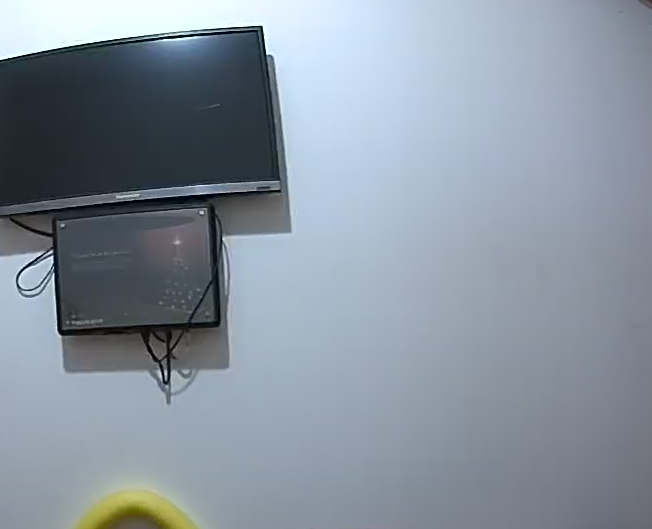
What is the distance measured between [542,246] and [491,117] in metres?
0.358

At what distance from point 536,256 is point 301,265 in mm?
636

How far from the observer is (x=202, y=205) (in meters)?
1.435

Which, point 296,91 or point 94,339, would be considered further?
point 296,91

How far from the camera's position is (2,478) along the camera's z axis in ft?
4.509

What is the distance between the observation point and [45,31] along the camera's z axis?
4.937ft

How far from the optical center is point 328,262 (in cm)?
153.1

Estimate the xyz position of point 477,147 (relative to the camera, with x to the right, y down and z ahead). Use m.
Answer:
(0.414, -0.320, 1.610)

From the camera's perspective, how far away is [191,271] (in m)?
1.407

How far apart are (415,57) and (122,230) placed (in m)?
0.903

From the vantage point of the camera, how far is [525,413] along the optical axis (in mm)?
1562

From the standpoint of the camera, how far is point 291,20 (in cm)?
158.5

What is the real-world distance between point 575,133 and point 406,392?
34.99 inches

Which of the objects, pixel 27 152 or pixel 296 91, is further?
pixel 296 91

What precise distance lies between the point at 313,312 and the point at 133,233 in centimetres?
46.9

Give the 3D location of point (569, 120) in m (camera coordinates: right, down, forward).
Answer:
(0.715, -0.435, 1.659)

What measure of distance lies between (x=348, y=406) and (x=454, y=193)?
1.999 feet

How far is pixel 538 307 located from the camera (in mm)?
1592

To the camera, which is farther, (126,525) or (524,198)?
(524,198)

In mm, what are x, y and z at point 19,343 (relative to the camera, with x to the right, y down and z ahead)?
(-769, 184, 1418)

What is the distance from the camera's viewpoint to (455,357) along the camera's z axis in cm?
155.0
